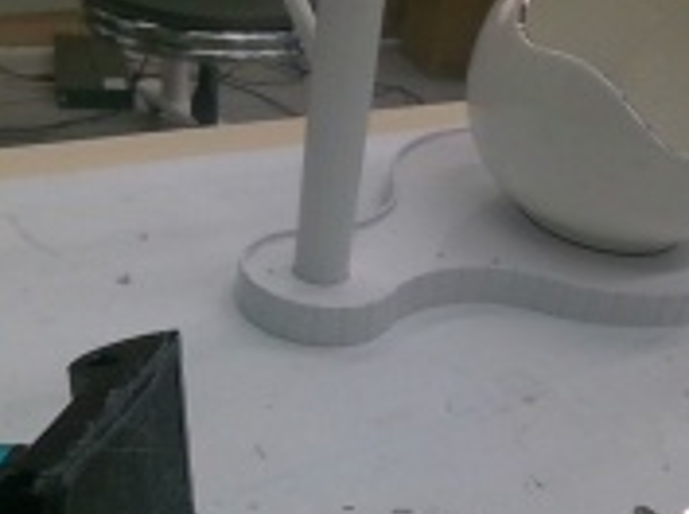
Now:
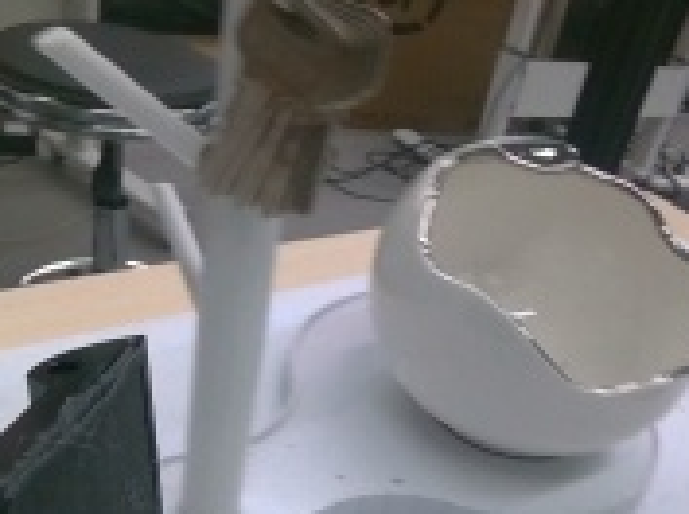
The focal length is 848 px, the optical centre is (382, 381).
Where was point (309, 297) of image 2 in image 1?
[407, 135]
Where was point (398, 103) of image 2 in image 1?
hidden
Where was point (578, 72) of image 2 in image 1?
hidden
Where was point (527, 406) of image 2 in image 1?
[622, 178]
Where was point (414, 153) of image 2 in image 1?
hidden
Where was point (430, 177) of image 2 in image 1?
out of view
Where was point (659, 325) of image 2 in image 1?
out of view
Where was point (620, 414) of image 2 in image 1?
out of view
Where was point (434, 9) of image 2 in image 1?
out of view
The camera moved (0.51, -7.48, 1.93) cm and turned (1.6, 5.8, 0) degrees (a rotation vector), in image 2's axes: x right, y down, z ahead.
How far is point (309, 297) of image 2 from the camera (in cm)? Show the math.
Same point in image 1: (407, 135)
Lens distortion: small
Corrected for the turn = (407, 135) rotated by (-1.6, -5.8, 0) degrees = (321, 160)
Parallax in y = 160 − 297 = -137 px
Pixels from centre = 160 − 381 = -221 px
Depth = (focal length × move down − pixels from centre × move ahead) ÷ parallax = (848 × (-7.48) − (-221) × 1.93) ÷ (-137) = (-6343.04 − (-426.53)) ÷ (-137) = -5916.51 ÷ (-137) = 43.2 cm
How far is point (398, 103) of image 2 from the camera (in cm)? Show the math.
Same point in image 1: hidden, so can't triangulate
Depth ≈ 262.7 cm
